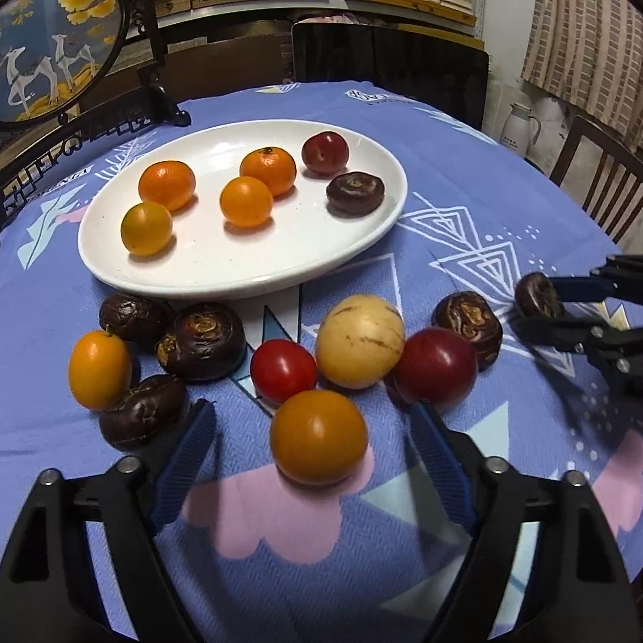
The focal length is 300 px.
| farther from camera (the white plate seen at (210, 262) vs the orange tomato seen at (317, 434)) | white plate |
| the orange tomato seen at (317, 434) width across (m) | 0.03 |
